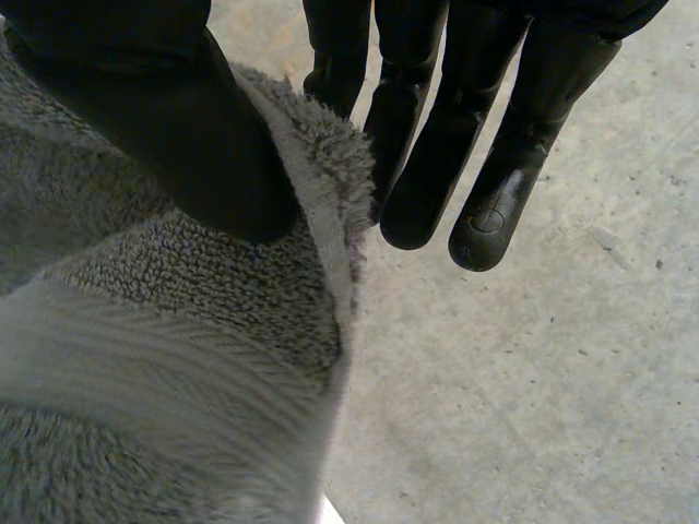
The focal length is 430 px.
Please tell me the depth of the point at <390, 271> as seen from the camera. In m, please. ~0.679m
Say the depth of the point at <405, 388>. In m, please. ~0.660m
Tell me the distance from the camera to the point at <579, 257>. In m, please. ~0.597m
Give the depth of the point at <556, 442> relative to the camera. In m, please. ~0.591m
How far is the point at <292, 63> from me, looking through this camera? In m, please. ~0.756m
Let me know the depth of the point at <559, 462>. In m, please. ~0.589m
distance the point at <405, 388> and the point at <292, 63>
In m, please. ~0.582m
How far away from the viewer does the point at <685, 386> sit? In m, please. ~0.550m
